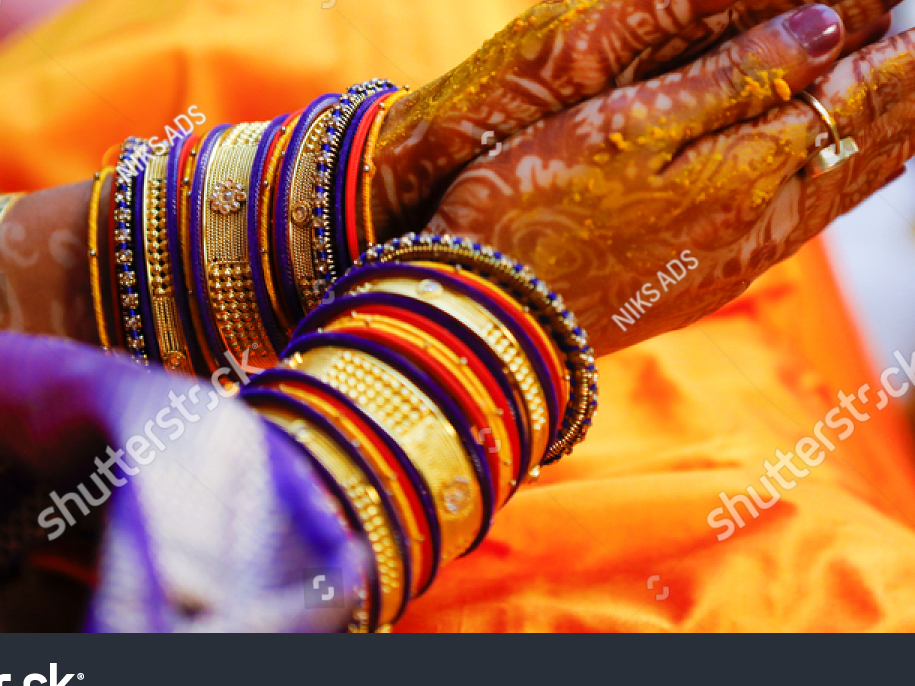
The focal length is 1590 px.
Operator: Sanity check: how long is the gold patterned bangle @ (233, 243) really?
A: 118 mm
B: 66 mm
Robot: B
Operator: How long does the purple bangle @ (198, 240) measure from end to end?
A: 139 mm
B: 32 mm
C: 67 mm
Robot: C
